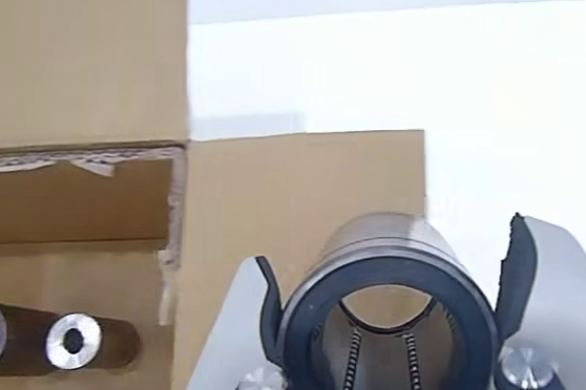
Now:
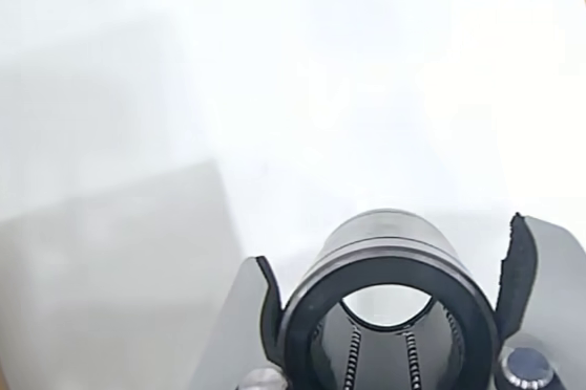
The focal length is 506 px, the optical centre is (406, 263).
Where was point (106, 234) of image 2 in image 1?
hidden
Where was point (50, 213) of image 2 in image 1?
hidden
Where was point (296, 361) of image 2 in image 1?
on the gripper
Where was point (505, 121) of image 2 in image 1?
out of view
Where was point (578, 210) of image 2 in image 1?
out of view
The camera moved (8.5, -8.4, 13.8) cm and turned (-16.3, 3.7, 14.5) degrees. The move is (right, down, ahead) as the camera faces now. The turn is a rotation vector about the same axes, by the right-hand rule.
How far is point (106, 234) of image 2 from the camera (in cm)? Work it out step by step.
Same point in image 1: hidden, so can't triangulate
Depth by eye: about 24.3 cm
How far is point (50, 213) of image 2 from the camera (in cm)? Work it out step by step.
Same point in image 1: hidden, so can't triangulate
Depth by eye: about 24.3 cm
